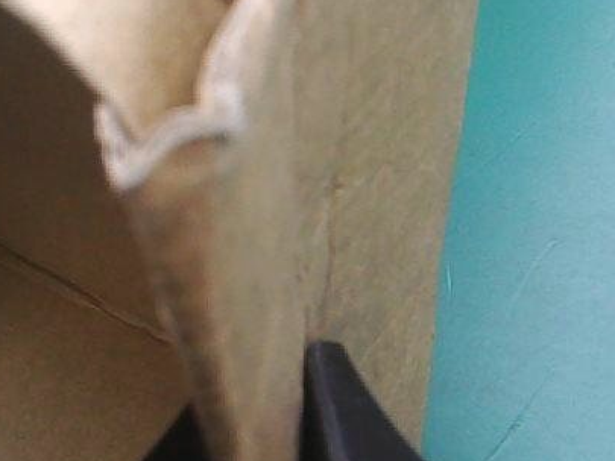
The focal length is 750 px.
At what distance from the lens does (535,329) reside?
234 mm

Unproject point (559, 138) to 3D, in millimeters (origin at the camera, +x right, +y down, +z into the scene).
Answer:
(90, -33, 272)

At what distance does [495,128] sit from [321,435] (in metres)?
0.211

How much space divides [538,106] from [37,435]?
0.671 ft

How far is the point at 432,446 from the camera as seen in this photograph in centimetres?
22.2

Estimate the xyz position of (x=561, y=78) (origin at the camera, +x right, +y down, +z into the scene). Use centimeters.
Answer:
(9.6, -5.8, 28.7)

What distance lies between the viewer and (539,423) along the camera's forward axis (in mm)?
219

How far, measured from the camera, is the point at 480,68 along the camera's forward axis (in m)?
0.300

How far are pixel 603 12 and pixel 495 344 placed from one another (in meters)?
0.150

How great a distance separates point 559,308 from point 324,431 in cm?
16.2

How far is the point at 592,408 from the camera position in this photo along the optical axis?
0.218m

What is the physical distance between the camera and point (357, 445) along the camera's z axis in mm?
89

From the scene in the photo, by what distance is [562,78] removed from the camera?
0.287 metres

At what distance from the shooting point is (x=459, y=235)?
25.9 cm

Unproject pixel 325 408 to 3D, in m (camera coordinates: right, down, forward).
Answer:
(0.002, 0.023, 0.097)

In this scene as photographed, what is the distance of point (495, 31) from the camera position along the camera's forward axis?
310 mm

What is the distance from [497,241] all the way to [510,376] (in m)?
0.048

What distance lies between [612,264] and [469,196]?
0.051 m
